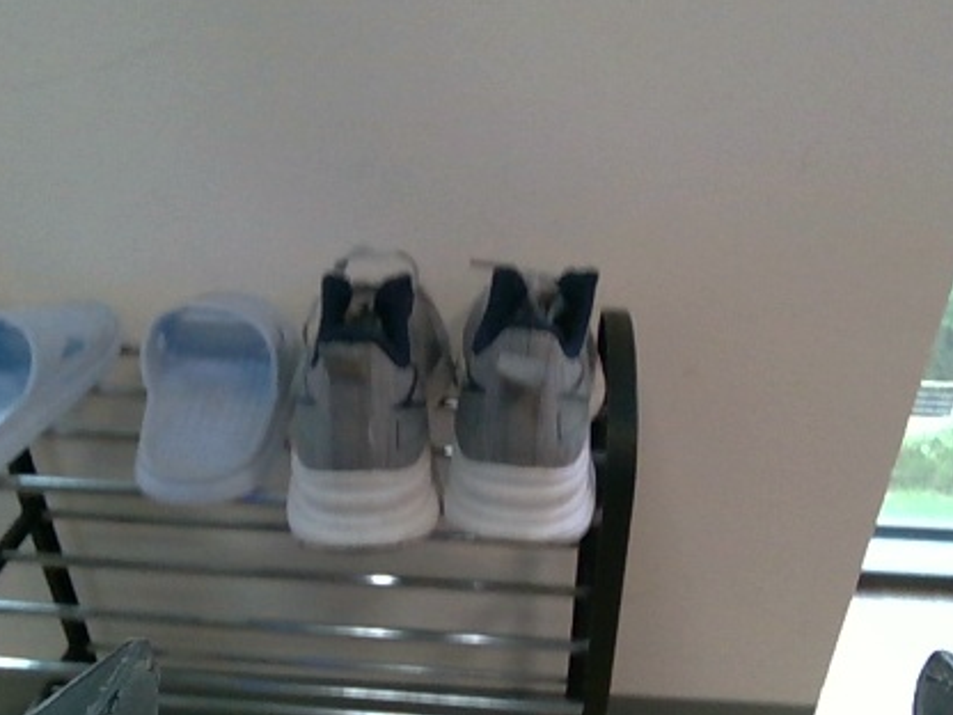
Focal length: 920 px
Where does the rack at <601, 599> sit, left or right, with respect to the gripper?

It's right for the rack at <601, 599>.

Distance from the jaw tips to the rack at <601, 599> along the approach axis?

Approx. 12.7 inches.

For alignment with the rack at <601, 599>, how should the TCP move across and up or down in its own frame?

It's 2.6 inches right and 9.6 inches down.

